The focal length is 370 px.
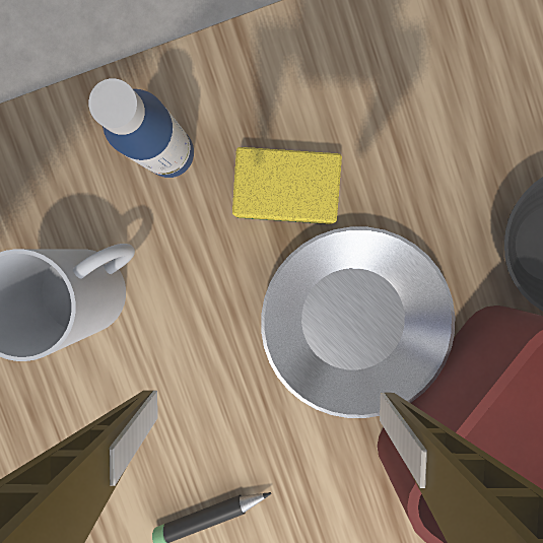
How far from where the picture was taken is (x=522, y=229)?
1.089 feet

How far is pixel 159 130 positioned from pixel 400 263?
0.225 metres

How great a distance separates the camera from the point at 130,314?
349mm

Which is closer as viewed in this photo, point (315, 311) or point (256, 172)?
point (256, 172)

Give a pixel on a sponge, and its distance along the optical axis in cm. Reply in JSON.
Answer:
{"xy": [286, 185], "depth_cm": 31.3}

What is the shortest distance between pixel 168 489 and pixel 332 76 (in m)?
0.419

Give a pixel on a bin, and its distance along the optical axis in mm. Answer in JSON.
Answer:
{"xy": [474, 389], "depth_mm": 276}

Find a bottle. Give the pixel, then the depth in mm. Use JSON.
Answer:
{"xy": [141, 128], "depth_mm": 242}

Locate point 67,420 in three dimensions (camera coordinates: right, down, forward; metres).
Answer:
(-0.197, 0.144, 0.357)

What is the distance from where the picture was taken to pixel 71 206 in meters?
0.344

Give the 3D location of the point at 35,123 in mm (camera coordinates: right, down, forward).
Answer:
(-220, -138, 340)

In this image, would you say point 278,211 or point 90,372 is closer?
point 278,211

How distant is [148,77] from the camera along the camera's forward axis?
1.100ft

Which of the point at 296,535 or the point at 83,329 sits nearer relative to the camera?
the point at 83,329

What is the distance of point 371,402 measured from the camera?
0.330m

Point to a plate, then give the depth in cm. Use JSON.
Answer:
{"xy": [357, 321], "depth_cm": 34.1}

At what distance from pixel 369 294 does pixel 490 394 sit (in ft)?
0.395

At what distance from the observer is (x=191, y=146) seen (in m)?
0.328

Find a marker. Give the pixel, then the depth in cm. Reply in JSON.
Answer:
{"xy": [205, 518], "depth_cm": 34.4}

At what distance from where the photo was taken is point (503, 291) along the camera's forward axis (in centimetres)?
34.0

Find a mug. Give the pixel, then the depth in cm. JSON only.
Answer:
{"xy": [45, 298], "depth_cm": 34.6}

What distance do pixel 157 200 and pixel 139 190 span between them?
0.019 metres

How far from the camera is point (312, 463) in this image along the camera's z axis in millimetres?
354
